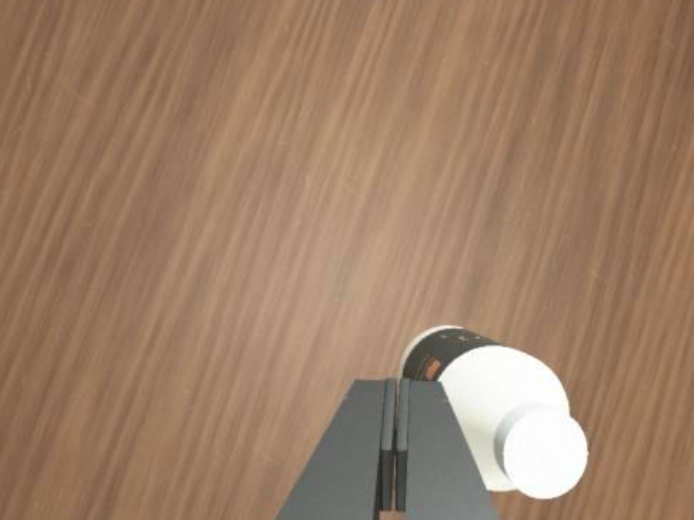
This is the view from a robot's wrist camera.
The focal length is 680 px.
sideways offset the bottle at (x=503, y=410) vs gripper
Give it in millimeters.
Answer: 34 mm to the right
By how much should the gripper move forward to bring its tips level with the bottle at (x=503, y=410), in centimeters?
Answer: 8.8 cm
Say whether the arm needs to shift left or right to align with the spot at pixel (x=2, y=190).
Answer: left
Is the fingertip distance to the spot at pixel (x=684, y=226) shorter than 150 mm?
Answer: no
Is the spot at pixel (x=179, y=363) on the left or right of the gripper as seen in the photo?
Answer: left
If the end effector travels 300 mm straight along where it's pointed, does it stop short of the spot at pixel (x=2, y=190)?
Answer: no
